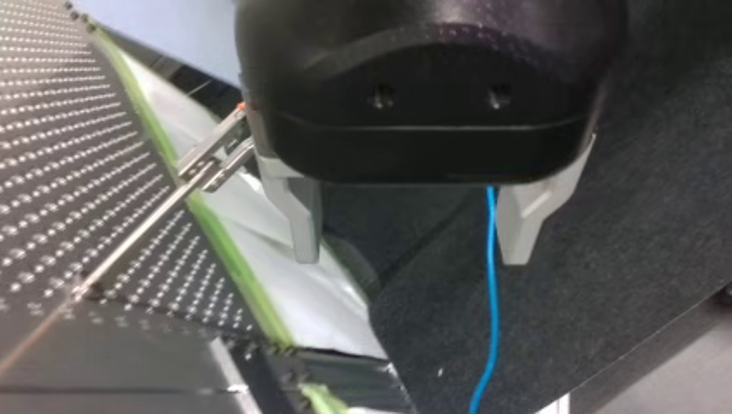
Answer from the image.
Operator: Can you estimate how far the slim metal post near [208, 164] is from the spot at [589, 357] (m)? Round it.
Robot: 0.59 meters
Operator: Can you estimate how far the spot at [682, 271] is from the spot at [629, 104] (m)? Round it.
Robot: 0.25 meters
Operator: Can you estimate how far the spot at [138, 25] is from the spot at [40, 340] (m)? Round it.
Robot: 0.84 meters
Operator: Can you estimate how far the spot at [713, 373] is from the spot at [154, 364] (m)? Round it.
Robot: 0.82 meters
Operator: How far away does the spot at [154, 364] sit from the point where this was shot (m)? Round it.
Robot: 0.34 meters
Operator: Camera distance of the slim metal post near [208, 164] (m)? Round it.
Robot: 0.32 meters
